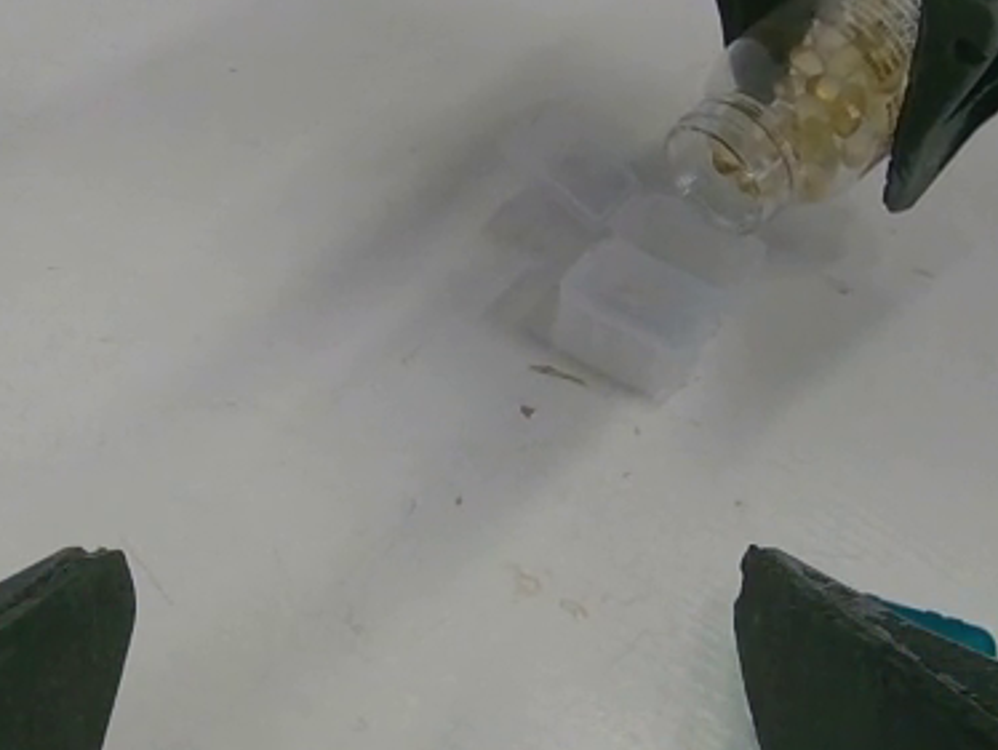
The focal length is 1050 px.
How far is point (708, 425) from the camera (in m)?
0.283
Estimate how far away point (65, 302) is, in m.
0.300
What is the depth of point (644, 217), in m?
0.331
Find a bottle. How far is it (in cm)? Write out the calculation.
Position in the image: (793, 118)
Endpoints: (766, 19), (879, 159)
Span in the image = √((879 - 766)² + (159 - 19)²) = 180 px
Actual span ≈ 4.7 cm
Depth = focal length · actual span / span in the image = 1050 · 4.7 / 180 = 27.4 cm
